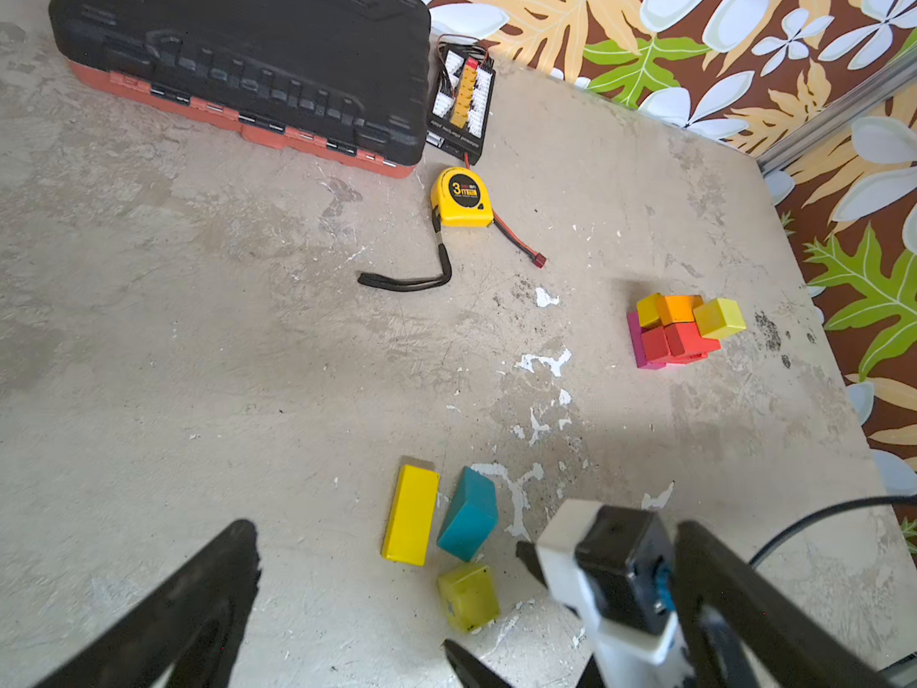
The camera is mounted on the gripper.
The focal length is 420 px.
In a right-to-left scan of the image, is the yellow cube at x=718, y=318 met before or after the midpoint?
before

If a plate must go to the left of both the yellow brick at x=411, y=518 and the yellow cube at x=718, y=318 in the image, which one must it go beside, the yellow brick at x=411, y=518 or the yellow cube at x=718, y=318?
the yellow brick

